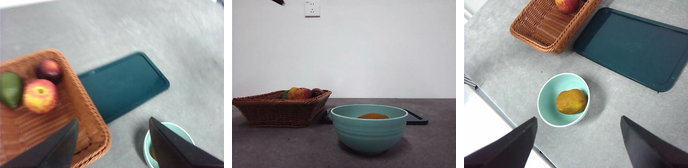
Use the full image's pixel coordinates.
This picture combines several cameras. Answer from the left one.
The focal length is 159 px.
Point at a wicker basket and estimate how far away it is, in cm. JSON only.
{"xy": [70, 116], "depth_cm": 38.7}
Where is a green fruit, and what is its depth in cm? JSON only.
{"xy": [10, 89], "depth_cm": 34.3}
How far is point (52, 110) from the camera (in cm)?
38.7
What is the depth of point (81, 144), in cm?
35.7
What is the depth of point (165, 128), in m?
0.101
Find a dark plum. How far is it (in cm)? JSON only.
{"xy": [50, 70], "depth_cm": 37.3}
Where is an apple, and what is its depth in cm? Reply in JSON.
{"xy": [40, 95], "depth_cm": 33.0}
